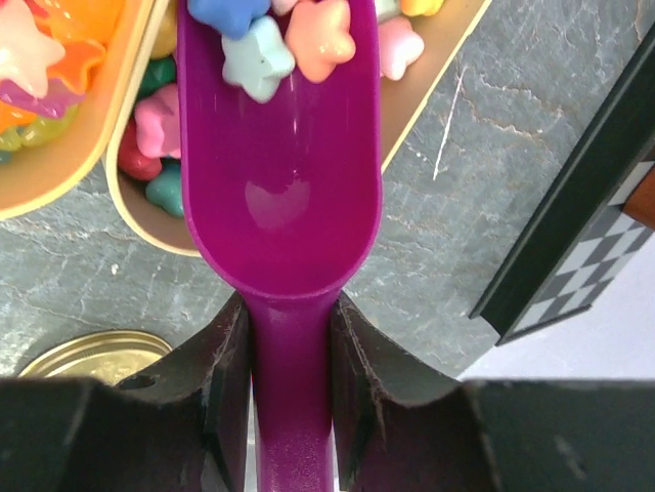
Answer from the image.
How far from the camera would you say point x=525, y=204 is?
35.4 centimetres.
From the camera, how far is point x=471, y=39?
21.8 centimetres.
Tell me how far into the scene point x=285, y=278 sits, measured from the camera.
12.7 centimetres.
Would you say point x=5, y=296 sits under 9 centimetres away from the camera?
No.
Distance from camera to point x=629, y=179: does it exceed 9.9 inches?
Yes.
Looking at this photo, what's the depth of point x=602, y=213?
34.5 centimetres.
